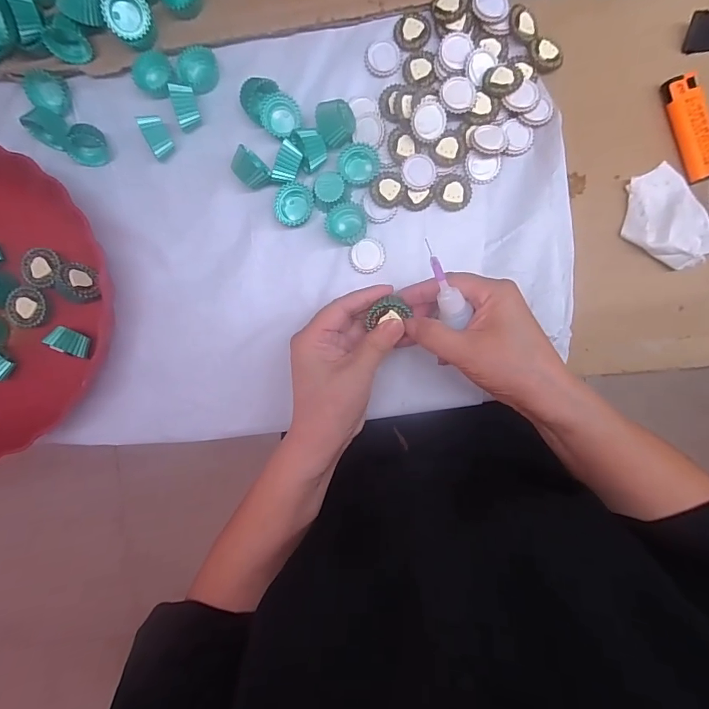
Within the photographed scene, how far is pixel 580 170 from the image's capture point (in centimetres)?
33.9

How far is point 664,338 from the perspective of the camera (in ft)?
1.121

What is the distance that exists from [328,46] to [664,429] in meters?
0.985

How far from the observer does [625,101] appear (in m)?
0.333

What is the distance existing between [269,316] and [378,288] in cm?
10.1

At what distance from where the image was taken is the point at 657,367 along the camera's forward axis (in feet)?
1.131

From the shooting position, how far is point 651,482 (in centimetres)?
29.0

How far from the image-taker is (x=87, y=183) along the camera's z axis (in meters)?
0.368

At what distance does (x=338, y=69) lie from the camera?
34.8 centimetres

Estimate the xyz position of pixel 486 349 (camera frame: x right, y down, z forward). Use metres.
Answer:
(0.083, -0.003, 0.267)

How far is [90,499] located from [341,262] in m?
1.984

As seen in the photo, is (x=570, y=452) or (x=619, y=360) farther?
(x=619, y=360)

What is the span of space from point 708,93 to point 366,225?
0.281 meters

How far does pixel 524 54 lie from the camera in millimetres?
334

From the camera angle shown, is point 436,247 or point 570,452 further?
point 436,247

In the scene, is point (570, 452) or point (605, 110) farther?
point (605, 110)

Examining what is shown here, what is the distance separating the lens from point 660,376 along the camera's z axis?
855 millimetres

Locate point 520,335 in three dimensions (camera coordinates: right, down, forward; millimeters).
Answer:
(104, -12, 267)

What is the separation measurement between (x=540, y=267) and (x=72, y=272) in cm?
37.2

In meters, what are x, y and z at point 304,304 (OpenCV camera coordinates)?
(-0.041, -0.041, 0.352)

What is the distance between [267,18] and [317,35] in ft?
0.140
